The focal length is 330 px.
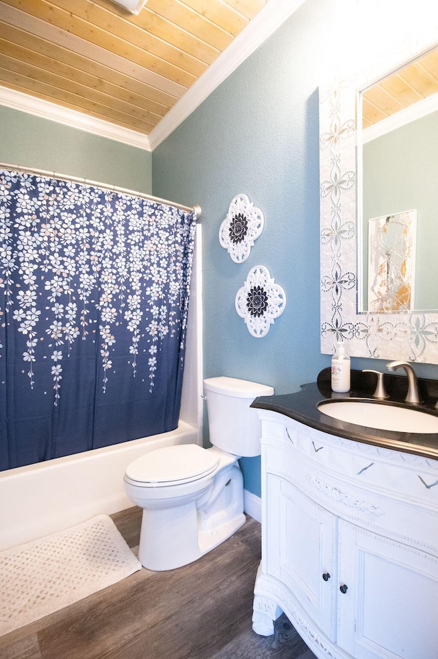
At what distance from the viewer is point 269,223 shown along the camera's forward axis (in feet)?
5.56

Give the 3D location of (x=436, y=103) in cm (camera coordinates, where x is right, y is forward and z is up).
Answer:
(71, 109, 74)

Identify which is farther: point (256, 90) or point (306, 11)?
point (256, 90)

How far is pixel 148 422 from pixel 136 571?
86 cm

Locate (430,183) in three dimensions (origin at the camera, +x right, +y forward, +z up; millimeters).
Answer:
(692, 1089, 477)

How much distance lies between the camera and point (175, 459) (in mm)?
1594

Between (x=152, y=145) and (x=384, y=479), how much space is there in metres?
2.88

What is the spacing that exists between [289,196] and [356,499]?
1.30 m

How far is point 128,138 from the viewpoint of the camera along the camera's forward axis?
8.68 ft

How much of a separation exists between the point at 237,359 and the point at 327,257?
818 mm

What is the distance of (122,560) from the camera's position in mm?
1543

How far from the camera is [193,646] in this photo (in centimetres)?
114

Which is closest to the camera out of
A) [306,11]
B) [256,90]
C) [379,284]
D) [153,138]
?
[379,284]

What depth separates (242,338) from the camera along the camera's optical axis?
1.91 meters

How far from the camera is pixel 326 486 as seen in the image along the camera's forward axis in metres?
0.92

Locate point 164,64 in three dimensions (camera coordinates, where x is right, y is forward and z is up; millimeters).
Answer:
(-317, 1933, 1544)

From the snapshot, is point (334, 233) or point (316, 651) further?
point (334, 233)

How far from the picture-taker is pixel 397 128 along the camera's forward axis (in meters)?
1.17

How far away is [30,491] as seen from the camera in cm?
171

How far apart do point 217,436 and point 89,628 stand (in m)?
0.91

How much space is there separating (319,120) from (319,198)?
12.8 inches

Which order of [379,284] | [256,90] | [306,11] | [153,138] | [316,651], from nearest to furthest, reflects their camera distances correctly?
[316,651], [379,284], [306,11], [256,90], [153,138]

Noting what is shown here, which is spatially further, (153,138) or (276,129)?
(153,138)
